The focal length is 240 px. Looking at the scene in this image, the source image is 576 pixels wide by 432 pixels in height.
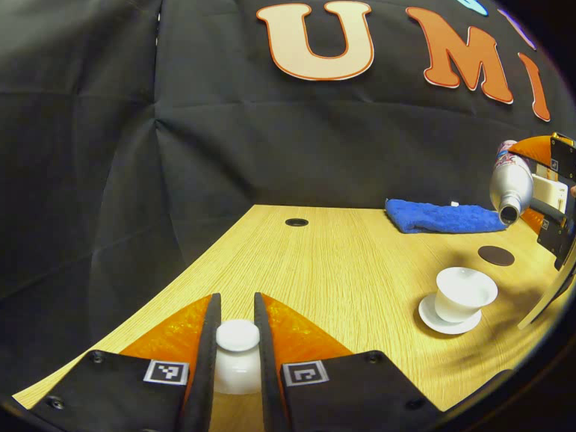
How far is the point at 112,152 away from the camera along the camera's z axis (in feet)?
1.34

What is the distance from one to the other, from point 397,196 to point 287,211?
0.32 meters

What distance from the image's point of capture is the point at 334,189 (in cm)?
65.1

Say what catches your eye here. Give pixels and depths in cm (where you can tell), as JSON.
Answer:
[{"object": "teacup lid", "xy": [237, 356], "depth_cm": 9.0}, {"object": "table", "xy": [322, 263], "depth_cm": 38.0}, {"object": "coaster", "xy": [496, 256]}, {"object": "uncovered teacup", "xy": [465, 293]}]

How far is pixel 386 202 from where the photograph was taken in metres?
0.65

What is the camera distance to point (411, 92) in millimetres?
495

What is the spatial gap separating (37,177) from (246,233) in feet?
1.44

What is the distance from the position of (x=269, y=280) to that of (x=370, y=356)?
0.25 m

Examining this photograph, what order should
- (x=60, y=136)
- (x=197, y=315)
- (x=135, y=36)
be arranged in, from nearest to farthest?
(x=197, y=315)
(x=60, y=136)
(x=135, y=36)

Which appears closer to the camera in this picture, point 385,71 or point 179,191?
point 385,71

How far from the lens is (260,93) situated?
55.2 centimetres

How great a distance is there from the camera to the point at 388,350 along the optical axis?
0.600 ft

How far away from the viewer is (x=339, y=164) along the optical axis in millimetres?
617

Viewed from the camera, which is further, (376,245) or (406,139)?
(406,139)

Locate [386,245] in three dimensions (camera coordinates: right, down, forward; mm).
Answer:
(200, 68, 448)

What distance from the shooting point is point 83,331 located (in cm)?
32.3

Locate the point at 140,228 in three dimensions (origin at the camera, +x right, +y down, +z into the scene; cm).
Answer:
(-37.5, 4.2, 52.7)

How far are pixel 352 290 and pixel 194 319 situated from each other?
0.791 ft
